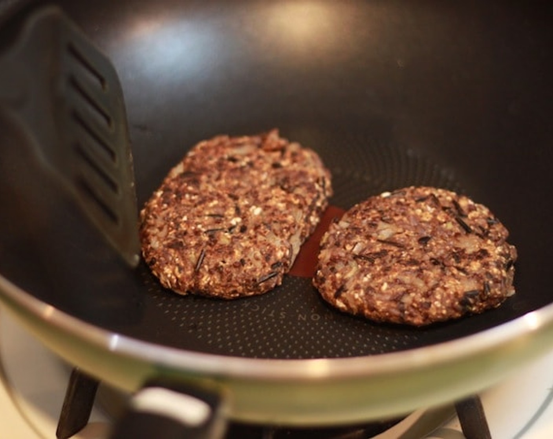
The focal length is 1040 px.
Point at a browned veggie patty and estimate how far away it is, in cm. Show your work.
Pixel: (416, 258)
Opposite edges: (318, 262), (516, 253)
Size in pixels = sqrt((516 - 318)**2 + (262 - 253)**2) = 198 px
True size ~ 9.2 cm
Distance = focal length * true size / size in pixels = 1040 * 9.2 / 198 = 48.3 cm
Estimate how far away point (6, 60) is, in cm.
50.1
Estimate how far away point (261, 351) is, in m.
0.467
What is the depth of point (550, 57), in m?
0.539
